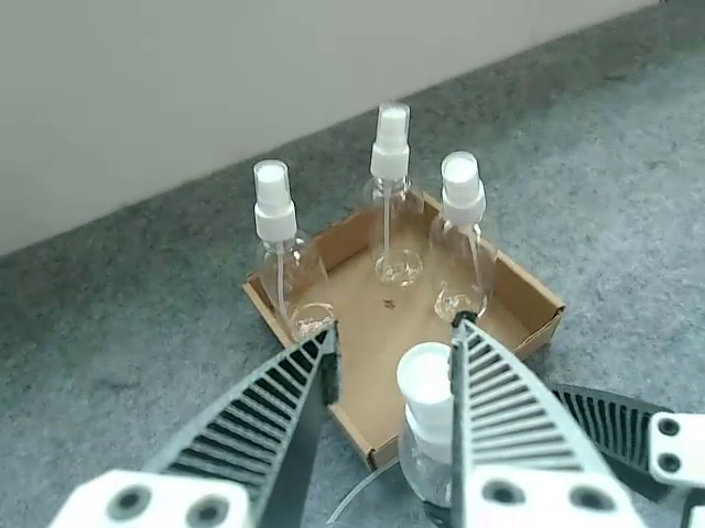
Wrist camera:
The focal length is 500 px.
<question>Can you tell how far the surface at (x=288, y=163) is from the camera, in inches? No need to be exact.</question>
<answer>Approximately 19 inches.</answer>
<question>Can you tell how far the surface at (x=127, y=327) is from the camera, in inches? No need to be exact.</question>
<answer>Approximately 15 inches.</answer>
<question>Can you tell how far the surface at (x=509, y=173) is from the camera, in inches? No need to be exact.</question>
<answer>Approximately 17 inches.</answer>
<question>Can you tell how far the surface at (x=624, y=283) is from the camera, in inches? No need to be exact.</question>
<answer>Approximately 14 inches.</answer>
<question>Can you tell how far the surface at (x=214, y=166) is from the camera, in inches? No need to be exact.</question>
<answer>Approximately 19 inches.</answer>
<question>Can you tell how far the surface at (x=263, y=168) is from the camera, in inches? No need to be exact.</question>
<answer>Approximately 10 inches.</answer>
